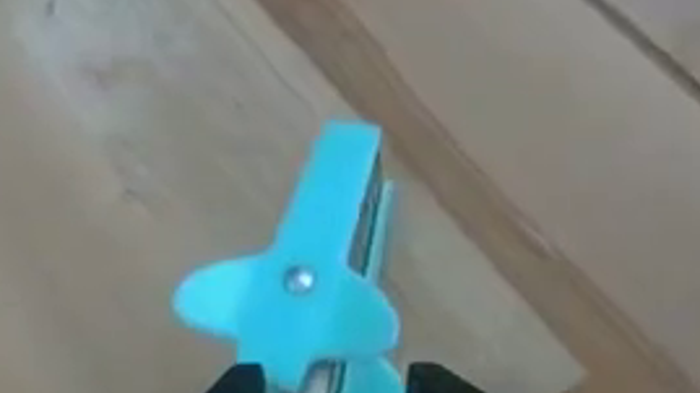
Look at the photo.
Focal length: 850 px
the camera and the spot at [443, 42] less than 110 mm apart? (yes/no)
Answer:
No
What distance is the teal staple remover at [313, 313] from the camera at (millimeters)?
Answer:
The depth is 138 mm.
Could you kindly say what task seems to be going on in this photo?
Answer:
Gripping or handling a turquoise object
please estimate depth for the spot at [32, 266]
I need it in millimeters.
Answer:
About 168 mm.
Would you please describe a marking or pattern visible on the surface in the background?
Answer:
A darker brown band runs diagonally across the paler surface.
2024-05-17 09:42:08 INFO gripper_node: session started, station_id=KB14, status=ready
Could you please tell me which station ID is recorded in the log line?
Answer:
The station ID recorded in the log line is KB14.
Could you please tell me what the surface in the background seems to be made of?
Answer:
Wood, or a wood-look material
